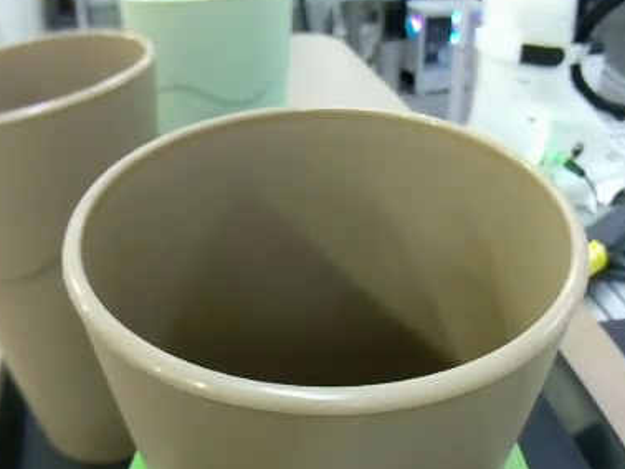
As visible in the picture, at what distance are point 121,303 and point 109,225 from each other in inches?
0.54

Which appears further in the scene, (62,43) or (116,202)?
(62,43)

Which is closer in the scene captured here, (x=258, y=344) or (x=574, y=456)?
(x=258, y=344)

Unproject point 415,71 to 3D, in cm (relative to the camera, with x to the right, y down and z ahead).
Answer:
(52.9, -82.5, 297.2)

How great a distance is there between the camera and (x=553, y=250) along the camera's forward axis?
8.8 cm

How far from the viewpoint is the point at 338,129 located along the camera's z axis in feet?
0.377

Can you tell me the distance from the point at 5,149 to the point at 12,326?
0.070m

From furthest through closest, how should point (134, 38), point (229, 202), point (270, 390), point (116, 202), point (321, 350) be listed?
1. point (134, 38)
2. point (321, 350)
3. point (229, 202)
4. point (116, 202)
5. point (270, 390)

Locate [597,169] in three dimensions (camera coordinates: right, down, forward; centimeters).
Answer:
(36.2, -8.4, 70.8)

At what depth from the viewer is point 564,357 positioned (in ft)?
0.871

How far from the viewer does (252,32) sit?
0.264 metres

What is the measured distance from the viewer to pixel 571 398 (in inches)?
9.84

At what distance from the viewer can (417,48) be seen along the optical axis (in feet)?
9.529

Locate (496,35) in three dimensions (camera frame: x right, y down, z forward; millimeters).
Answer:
(210, -224, 638)

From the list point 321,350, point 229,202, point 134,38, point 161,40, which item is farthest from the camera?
point 161,40

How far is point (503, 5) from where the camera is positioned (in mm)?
618

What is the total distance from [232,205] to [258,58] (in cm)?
17.6

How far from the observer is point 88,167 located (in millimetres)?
159

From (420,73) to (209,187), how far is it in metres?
3.033

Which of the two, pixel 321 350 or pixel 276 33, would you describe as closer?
pixel 321 350

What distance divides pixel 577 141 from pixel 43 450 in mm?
669

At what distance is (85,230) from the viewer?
8.5cm

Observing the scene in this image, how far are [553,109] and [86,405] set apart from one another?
0.614m
